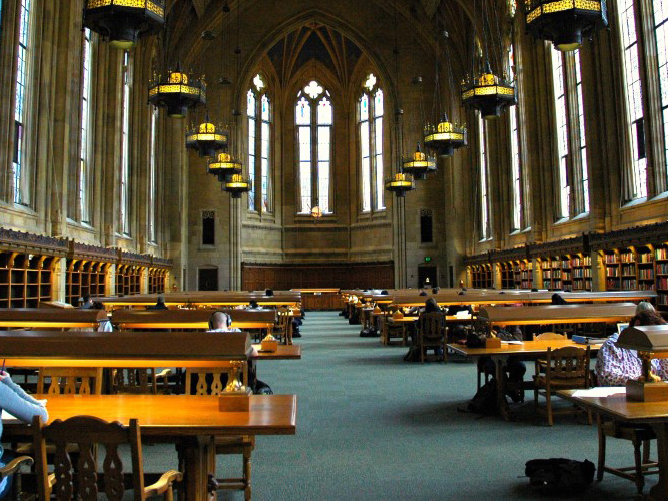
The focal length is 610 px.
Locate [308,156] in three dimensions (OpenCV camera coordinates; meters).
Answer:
(-1.32, -4.94, 31.91)

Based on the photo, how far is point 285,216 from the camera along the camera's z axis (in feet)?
103

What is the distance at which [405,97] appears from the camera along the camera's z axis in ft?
95.1

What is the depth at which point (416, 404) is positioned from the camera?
22.3 ft

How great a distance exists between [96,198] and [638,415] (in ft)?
56.5

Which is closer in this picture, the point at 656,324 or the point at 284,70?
the point at 656,324

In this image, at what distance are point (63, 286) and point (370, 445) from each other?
11.1m

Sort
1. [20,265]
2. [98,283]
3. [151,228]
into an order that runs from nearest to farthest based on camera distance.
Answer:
[20,265]
[98,283]
[151,228]

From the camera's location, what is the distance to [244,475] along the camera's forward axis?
376 centimetres

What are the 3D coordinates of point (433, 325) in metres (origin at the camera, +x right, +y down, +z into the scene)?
(1.66, 1.25, 10.15)

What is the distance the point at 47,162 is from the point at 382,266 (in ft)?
59.8

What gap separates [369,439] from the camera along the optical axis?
532 centimetres

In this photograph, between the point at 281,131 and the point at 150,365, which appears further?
the point at 281,131

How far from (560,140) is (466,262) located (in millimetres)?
9546

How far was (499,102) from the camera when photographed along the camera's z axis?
12702 millimetres

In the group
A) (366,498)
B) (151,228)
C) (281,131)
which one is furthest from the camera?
(281,131)

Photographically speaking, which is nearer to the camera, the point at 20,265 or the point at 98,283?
the point at 20,265

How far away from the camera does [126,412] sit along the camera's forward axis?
3223mm

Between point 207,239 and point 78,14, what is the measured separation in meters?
14.0

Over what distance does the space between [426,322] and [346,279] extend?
2076 centimetres

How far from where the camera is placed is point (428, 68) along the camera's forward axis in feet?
94.8

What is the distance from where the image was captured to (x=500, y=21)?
22.7m

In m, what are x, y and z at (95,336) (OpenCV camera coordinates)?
(-1.62, 0.58, 4.09)
